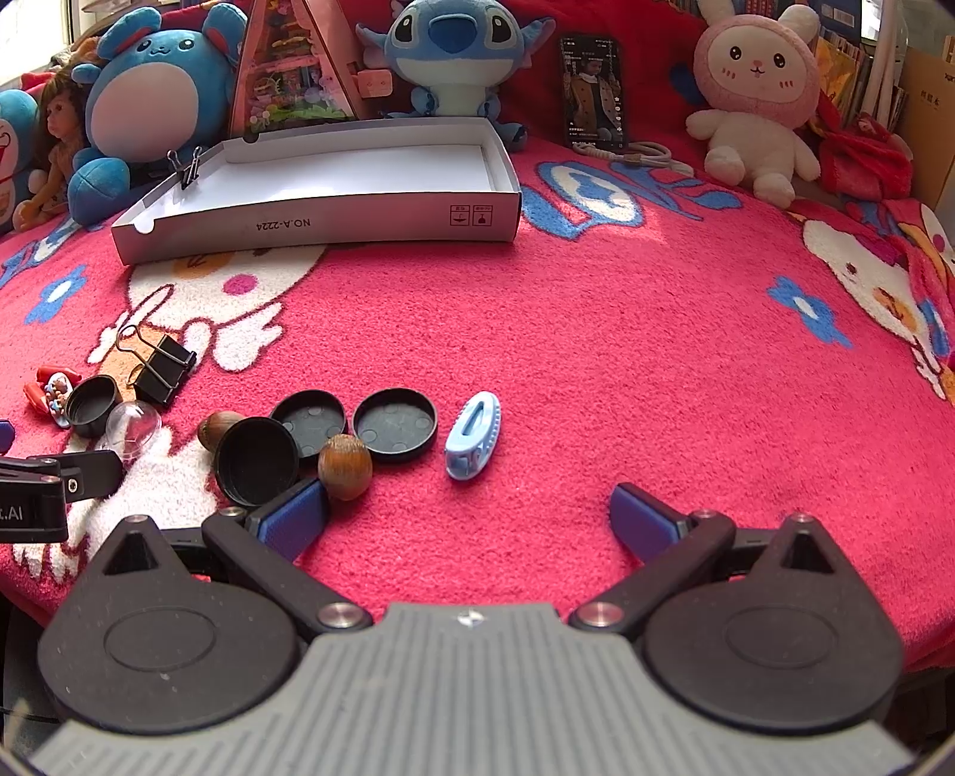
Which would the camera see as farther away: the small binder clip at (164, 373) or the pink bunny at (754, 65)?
The pink bunny is further away.
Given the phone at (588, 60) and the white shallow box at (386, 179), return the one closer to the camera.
The white shallow box is closer.
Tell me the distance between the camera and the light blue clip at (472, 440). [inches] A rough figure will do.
Looks like 6 in.
